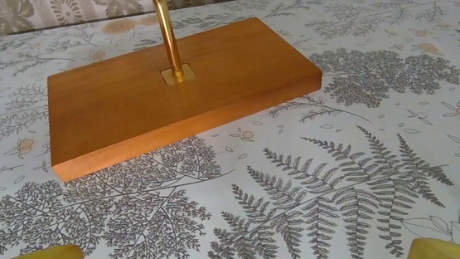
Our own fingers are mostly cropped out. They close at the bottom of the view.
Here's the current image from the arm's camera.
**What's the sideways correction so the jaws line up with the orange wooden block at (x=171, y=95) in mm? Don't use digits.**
fifty-six millimetres left

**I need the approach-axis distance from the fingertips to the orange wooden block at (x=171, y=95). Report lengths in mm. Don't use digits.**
one hundred seventy-seven millimetres

